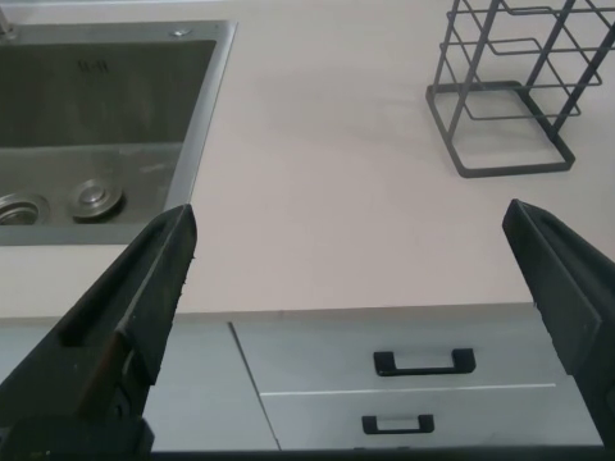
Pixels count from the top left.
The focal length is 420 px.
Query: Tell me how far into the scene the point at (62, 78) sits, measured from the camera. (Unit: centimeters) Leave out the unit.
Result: 67.7
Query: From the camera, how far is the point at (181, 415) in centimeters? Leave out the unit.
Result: 59.0
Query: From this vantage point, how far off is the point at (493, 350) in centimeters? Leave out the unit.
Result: 43.2
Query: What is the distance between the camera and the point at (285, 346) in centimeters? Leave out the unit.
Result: 40.5
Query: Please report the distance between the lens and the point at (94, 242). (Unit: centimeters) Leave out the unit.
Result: 37.8
